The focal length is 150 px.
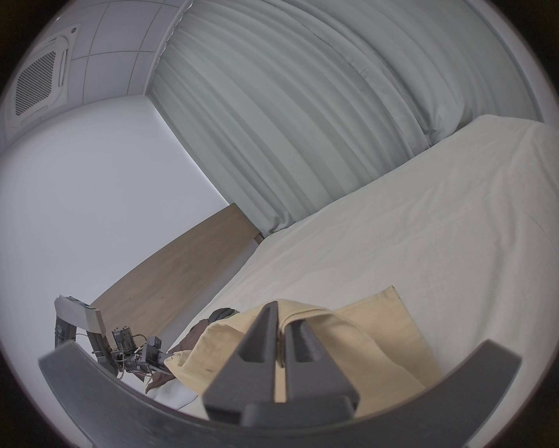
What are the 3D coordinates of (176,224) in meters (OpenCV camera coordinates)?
(-0.822, -0.001, 1.071)

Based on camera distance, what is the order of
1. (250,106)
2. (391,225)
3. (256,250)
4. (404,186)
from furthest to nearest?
1. (256,250)
2. (250,106)
3. (404,186)
4. (391,225)

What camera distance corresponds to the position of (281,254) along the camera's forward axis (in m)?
0.82

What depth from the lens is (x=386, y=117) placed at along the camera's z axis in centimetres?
64.9

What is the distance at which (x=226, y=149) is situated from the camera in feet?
3.94

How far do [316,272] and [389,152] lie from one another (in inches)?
34.17

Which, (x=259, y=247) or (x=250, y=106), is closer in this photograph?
(x=250, y=106)

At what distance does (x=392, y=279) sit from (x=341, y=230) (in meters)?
0.36

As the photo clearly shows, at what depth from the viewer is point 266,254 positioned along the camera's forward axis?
1015mm

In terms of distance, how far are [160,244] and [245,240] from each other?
27.76 inches

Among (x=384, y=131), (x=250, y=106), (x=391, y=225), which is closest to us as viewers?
(x=391, y=225)

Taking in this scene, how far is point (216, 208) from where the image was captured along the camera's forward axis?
1.38 m

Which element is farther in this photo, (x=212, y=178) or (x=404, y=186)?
(x=212, y=178)

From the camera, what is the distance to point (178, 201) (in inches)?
45.28

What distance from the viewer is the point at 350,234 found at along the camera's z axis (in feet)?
1.72

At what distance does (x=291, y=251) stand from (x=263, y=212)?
668 millimetres

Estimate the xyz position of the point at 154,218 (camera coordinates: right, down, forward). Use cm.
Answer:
(-96.3, -5.3, 96.7)

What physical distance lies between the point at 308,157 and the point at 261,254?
2.497 ft

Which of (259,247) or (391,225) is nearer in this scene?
(391,225)

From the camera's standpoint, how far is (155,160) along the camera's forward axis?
1099mm

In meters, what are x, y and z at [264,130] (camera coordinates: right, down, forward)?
(-0.100, -0.675, 0.976)

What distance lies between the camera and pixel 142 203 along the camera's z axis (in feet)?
3.06

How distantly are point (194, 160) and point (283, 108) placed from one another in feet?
3.31
